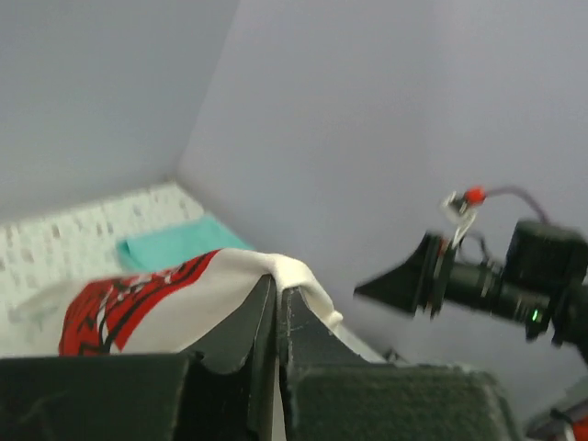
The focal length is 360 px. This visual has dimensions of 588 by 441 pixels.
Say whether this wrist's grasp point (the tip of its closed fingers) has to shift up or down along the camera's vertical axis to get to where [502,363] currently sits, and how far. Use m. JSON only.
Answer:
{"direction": "down", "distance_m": 0.274}

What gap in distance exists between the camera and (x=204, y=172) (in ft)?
3.140

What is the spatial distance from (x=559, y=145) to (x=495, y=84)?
0.149 meters

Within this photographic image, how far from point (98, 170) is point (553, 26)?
2.841ft

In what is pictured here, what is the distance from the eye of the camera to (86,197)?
765 millimetres

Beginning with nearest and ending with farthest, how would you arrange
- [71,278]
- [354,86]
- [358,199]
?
[71,278]
[354,86]
[358,199]

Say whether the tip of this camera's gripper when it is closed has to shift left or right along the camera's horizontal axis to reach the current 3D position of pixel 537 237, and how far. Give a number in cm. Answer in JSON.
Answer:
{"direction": "right", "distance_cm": 25.2}

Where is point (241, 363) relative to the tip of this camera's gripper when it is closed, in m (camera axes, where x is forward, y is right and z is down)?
(-0.084, -0.002, 0.001)

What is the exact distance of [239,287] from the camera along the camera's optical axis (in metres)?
0.153

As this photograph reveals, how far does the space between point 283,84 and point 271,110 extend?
0.208ft

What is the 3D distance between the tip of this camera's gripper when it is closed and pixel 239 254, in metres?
0.022

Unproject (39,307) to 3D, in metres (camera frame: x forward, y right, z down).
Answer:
(0.547, -0.402, 0.129)

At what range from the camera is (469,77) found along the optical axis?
630 millimetres

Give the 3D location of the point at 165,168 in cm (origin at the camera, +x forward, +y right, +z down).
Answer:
(93.1, -35.0, -14.3)

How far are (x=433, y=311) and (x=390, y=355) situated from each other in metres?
0.512

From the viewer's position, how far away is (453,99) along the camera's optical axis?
0.652 meters

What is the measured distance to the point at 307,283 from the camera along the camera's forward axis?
0.138 metres

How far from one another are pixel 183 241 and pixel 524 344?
0.745 meters

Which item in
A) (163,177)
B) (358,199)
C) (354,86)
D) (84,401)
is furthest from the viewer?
(163,177)

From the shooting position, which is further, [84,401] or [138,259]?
[138,259]

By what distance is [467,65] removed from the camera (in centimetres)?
62.6

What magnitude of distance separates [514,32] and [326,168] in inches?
16.25

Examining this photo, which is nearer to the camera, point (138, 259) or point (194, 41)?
point (138, 259)

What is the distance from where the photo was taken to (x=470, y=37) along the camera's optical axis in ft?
2.006

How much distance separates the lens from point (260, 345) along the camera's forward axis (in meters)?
0.081

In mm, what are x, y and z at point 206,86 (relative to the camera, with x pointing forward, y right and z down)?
(859, -226, -329)

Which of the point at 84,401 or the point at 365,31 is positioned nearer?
the point at 84,401
